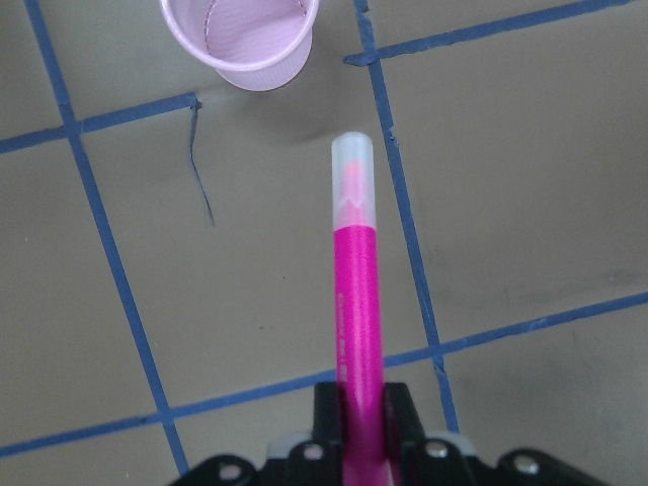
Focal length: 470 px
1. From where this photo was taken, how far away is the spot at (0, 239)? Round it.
15 inches
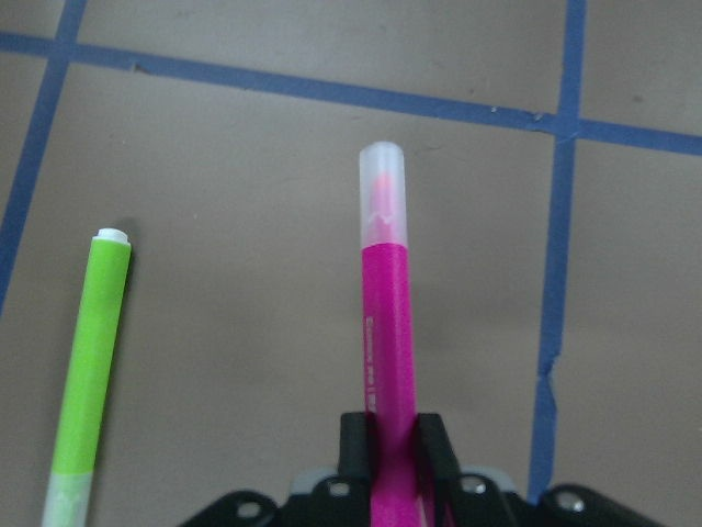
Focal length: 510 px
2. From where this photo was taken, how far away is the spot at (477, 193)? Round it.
9 inches
